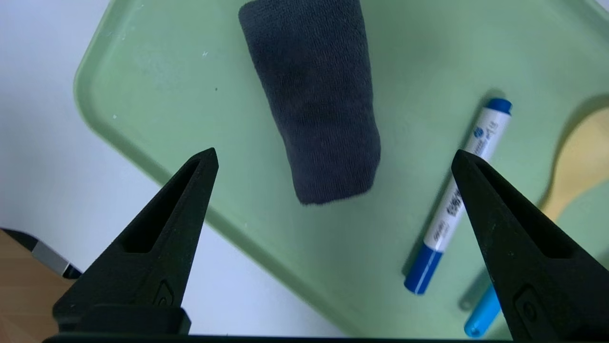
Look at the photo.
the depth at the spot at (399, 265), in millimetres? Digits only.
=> 238
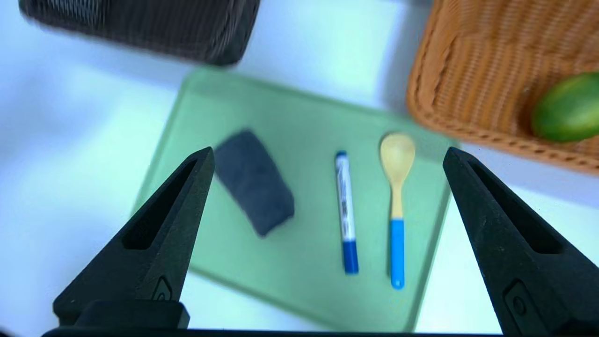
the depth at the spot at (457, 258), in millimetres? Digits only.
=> 352
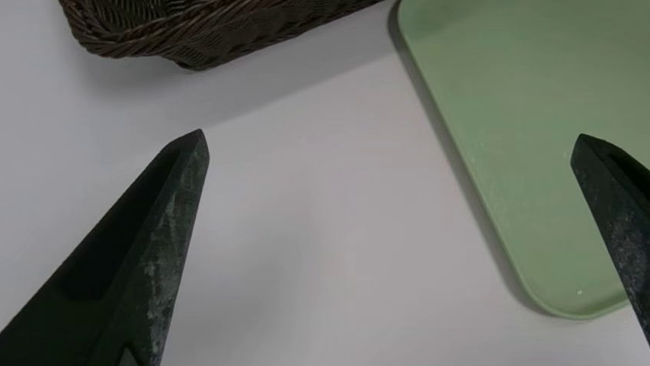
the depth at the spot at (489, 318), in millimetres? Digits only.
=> 308
